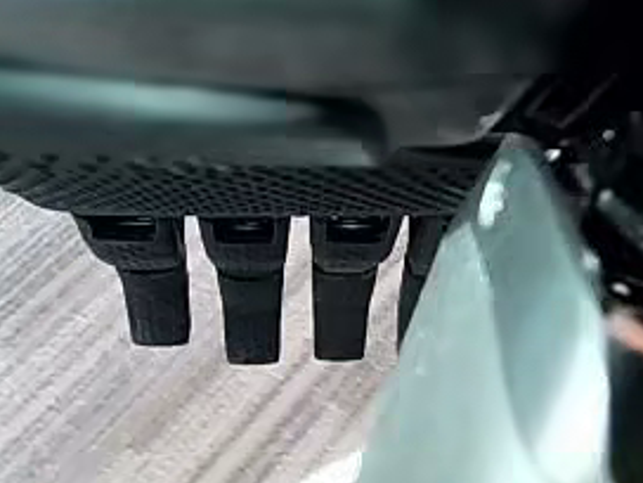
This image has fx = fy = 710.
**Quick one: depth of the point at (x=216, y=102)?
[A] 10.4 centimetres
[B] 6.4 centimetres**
B

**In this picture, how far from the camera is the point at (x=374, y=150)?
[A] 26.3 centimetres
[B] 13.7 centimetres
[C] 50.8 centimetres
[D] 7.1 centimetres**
D

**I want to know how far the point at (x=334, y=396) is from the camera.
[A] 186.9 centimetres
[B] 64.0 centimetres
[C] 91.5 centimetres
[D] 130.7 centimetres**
B

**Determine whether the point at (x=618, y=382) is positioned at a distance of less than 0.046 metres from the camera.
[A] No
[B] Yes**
A

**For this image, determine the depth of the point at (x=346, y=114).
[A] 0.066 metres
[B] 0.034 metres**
A

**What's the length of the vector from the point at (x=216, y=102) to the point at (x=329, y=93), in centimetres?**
1.0 centimetres.

